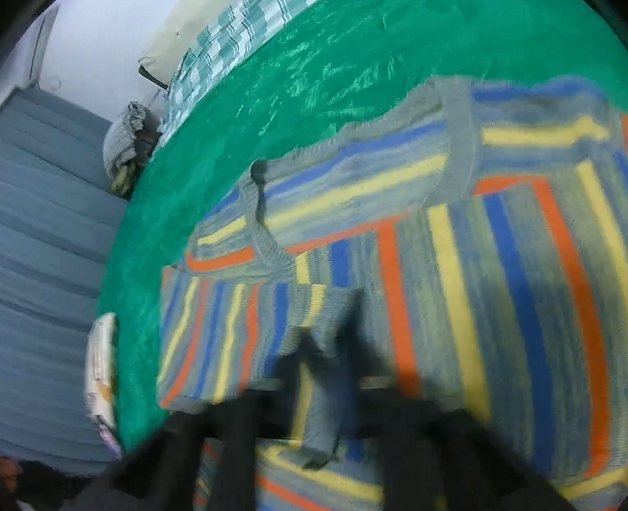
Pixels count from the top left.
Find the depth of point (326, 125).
Point (326, 125) sits about 7 inches away.
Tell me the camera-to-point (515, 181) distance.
3 inches, roughly.
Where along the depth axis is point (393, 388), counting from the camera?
3 inches.
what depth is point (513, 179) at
Roughly 3 inches.
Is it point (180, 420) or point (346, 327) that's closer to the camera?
Looks like point (180, 420).
